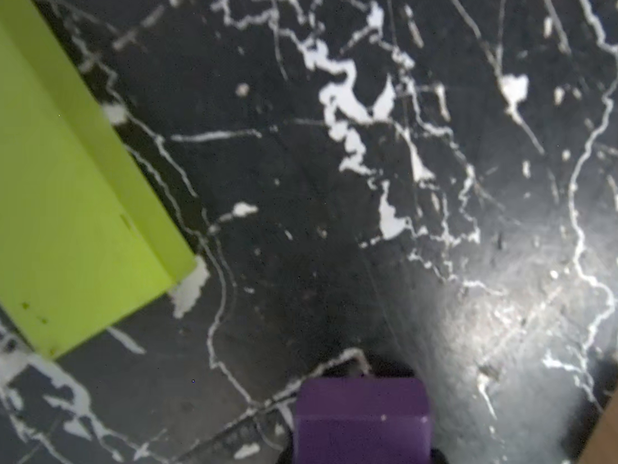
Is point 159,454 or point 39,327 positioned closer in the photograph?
point 39,327

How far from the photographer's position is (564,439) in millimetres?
86

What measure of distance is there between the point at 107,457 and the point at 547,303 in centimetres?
11.5

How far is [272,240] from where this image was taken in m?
0.09

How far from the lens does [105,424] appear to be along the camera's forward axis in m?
0.10

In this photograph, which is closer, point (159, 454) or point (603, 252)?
point (603, 252)

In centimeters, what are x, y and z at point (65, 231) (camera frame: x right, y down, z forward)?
(-4.2, 0.0, 7.6)

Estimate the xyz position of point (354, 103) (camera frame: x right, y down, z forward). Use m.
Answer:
(0.010, -0.025, 0.080)

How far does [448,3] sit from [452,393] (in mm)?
82

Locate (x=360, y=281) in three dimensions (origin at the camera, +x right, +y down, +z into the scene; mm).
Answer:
(12, 11, 86)

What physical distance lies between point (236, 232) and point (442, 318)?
51 millimetres

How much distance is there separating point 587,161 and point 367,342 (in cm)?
6.3

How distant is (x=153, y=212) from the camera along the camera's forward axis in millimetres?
81

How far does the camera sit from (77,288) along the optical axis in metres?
0.08

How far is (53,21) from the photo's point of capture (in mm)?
85

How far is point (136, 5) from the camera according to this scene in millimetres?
82

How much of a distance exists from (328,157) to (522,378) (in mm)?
69

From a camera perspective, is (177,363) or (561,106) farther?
(177,363)

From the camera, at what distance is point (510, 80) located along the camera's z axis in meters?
0.07

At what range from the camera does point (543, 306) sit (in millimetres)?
81
